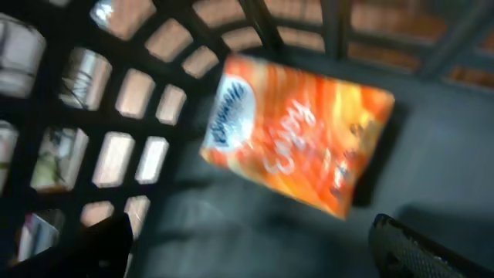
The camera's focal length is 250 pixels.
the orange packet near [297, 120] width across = 71 mm
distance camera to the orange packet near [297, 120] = 104 mm
